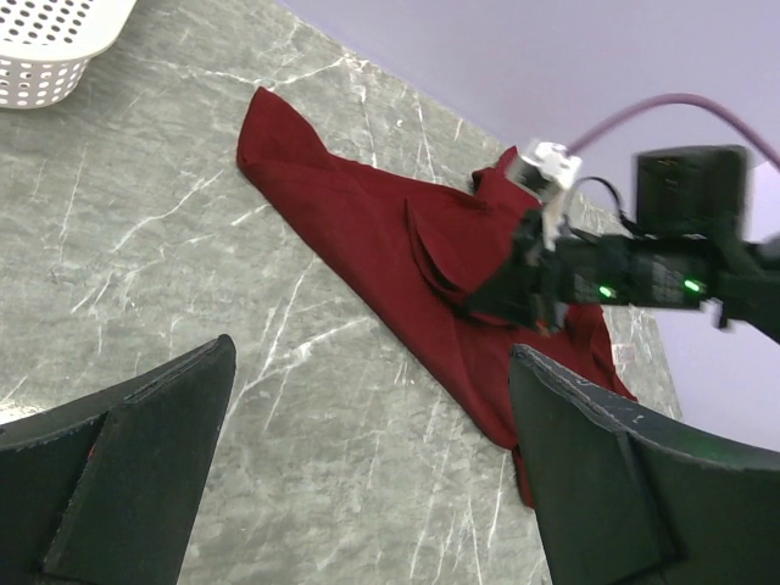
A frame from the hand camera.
Query: How far off are the gripper fingertips from the t-shirt near (x=355, y=213)? Roughly is fine.
Result: around 39 cm
